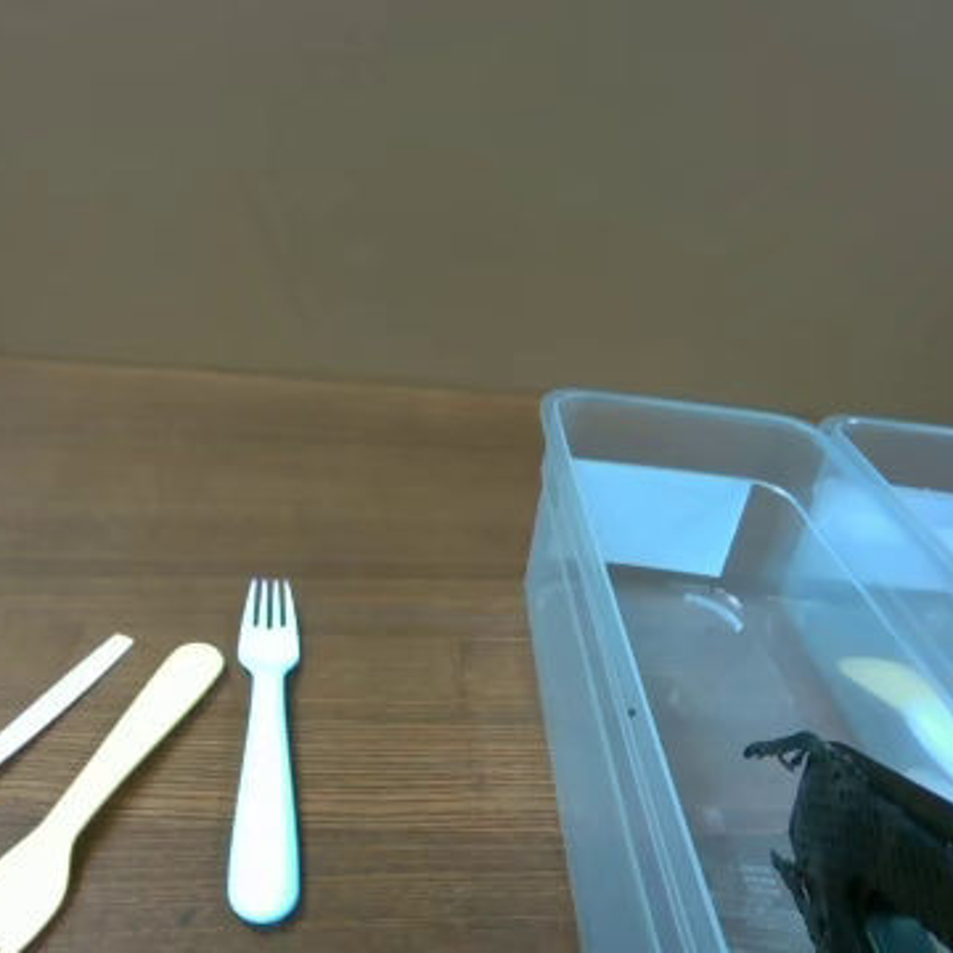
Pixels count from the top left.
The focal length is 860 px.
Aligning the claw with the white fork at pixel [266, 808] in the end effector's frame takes 42 mm to the left and 157 mm down.
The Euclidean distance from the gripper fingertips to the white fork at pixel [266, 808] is 216 mm.
